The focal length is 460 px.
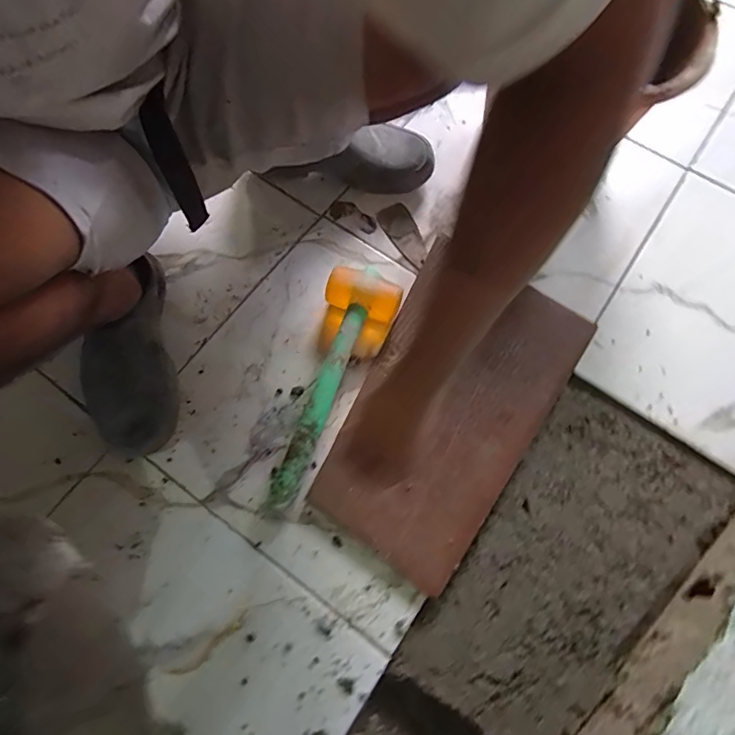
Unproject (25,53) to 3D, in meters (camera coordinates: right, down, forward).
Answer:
(-0.142, -0.131, 0.191)

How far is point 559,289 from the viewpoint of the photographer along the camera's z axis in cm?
62.9

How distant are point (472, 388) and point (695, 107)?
641mm

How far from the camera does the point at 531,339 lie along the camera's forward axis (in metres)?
0.590

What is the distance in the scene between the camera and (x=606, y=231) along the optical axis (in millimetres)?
671

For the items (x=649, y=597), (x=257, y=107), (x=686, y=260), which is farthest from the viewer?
(x=686, y=260)

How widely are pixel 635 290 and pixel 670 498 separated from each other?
278 millimetres

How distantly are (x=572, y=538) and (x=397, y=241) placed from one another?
0.445 meters

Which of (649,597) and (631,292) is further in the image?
(631,292)

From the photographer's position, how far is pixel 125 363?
0.525 m

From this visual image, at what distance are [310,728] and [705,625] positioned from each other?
15.86 inches

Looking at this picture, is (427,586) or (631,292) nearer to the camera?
(427,586)

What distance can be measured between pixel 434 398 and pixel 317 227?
0.380 metres

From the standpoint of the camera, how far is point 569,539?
532mm

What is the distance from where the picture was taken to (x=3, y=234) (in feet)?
0.803

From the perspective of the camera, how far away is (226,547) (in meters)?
0.518

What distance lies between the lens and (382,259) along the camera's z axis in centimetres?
65.1

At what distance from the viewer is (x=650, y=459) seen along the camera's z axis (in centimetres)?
56.5

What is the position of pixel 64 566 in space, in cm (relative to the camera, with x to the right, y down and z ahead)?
(-17.2, 11.3, 26.1)

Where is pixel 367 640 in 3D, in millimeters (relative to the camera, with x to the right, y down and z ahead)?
(0, 292, 492)

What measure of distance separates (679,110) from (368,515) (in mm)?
815

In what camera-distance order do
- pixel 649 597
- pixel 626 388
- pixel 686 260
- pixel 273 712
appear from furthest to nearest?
1. pixel 686 260
2. pixel 626 388
3. pixel 649 597
4. pixel 273 712

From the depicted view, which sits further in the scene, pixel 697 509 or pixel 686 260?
pixel 686 260
